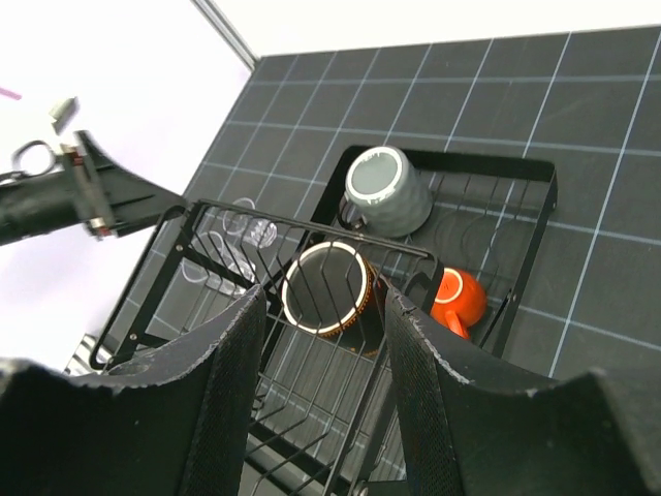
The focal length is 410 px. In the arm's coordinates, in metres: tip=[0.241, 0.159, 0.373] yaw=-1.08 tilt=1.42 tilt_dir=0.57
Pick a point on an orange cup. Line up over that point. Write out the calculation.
Orange cup: pixel (460, 302)
Spot straight below the gripper: (492, 415)
Error right in the picture ~ -0.001 m
Error up in the picture ~ 0.099 m
Picture right, in the arm's axes = (cos(yaw), sin(yaw)) = (cos(-1.08), sin(-1.08)) = (0.471, -0.882)
Picture up, in the arm's axes = (-sin(yaw), cos(yaw)) = (0.882, 0.471)
Move = error right * picture right + error up * picture up = -0.001 * (0.471, -0.882) + 0.099 * (0.882, 0.471) = (0.087, 0.048) m
New position = tip + move = (0.241, 0.159) + (0.087, 0.048) = (0.328, 0.207) m
Distance to move = sqrt(0.087**2 + 0.048**2) = 0.099 m
Lined up to begin with (within 0.02 m)? 0.099 >= 0.02, so no
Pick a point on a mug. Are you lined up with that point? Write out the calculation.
Mug: pixel (334, 293)
Spot straight below the gripper: (492, 415)
Error right in the picture ~ -0.114 m
Error up in the picture ~ 0.109 m
Picture right, in the arm's axes = (cos(yaw), sin(yaw)) = (cos(-1.08), sin(-1.08)) = (0.471, -0.882)
Picture up, in the arm's axes = (-sin(yaw), cos(yaw)) = (0.882, 0.471)
Move = error right * picture right + error up * picture up = -0.114 * (0.471, -0.882) + 0.109 * (0.882, 0.471) = (0.042, 0.152) m
New position = tip + move = (0.241, 0.159) + (0.042, 0.152) = (0.283, 0.311) m
Distance to move = sqrt(0.042**2 + 0.152**2) = 0.158 m
Lined up (within 0.02 m)? 0.158 >= 0.02, so no
